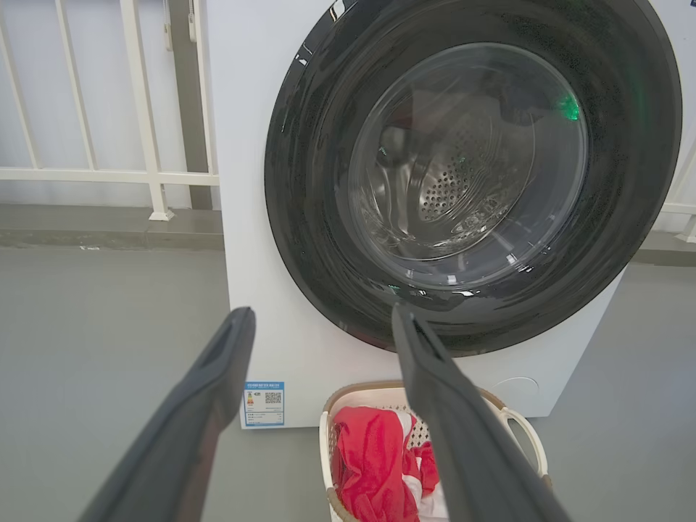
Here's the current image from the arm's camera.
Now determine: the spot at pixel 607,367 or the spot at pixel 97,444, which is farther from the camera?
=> The spot at pixel 607,367.
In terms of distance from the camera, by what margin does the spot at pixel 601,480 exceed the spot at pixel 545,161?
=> 144 millimetres.
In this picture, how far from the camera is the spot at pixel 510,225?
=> 499 millimetres.
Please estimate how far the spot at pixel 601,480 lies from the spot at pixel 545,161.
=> 529 millimetres.
